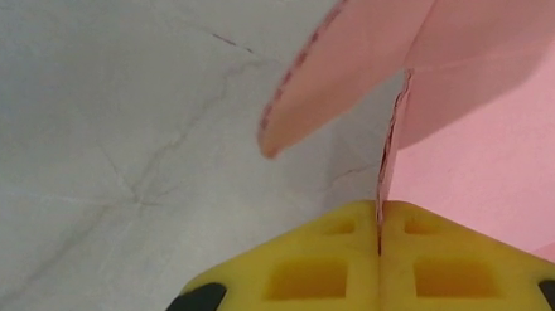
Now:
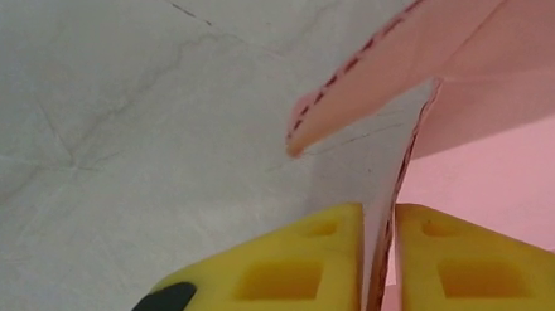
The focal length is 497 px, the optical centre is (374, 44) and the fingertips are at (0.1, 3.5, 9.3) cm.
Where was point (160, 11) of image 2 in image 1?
[203, 43]
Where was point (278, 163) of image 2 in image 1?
[328, 182]
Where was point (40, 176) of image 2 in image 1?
[109, 215]
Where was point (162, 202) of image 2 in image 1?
[222, 230]
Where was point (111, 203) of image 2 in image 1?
[176, 235]
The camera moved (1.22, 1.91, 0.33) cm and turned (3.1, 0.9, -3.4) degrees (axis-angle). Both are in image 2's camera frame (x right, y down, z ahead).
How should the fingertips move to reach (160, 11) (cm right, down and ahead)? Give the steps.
In image 1: (203, 43)
Lens distortion: small
Corrected for the turn = (203, 43) rotated by (-3.1, -0.9, 3.4) degrees = (194, 60)
Shift in y = 60 - 11 = 49 px
Pixels from centre = 60 - 44 = 16 px
Depth = (focal length · move down - pixels from centre · move ahead) / shift = (497 · 1.91 - 16 · 0.33) / 49 = (949.27 - 5.28) / 49 = 943.99 / 49 = 19.3 cm
Right of the camera = (x - centre x) · depth / focal length = (160 - 374) · 19.3 / 497 = -8.3 cm
Down from the camera = (y - centre y) · depth / focal length = (11 - 44) · 19.3 / 497 = -1.3 cm
Offset = (right, down, depth) - fingertips = (-8.3, -1.3, 19.3) - (0.1, 3.5, 9.3) = (-8.4, -4.8, 10.0) cm
Between the fingers? no
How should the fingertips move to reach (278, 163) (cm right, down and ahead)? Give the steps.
In image 1: (328, 182)
Lens distortion: small
Corrected for the turn = (328, 182) rotated by (-3.1, -0.9, 3.4) degrees = (310, 208)
Shift in y = 208 - 163 = 45 px
Pixels from centre = 208 - 44 = 164 px
Depth = (focal length · move down - pixels from centre · move ahead) / shift = (497 · 1.91 - 164 · 0.33) / 45 = (949.27 - 54.12) / 45 = 895.15 / 45 = 19.9 cm
Right of the camera = (x - centre x) · depth / focal length = (278 - 374) · 19.9 / 497 = -3.8 cm
Down from the camera = (y - centre y) · depth / focal length = (163 - 44) · 19.9 / 497 = 4.8 cm
Offset = (right, down, depth) - fingertips = (-3.8, 4.8, 19.9) - (0.1, 3.5, 9.3) = (-3.9, 1.3, 10.6) cm
Between the fingers? no
